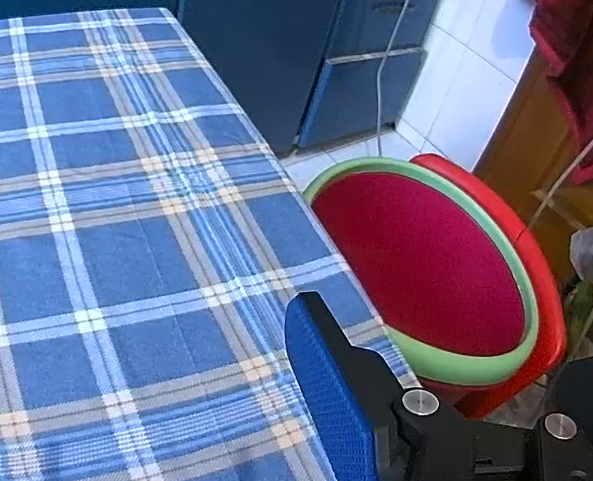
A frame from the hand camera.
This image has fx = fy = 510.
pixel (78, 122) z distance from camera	32.3 cm
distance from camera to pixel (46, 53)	36.7 cm
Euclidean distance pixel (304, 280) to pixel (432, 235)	28.4 cm
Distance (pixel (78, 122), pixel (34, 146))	3.8 cm
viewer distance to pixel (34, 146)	29.8 cm
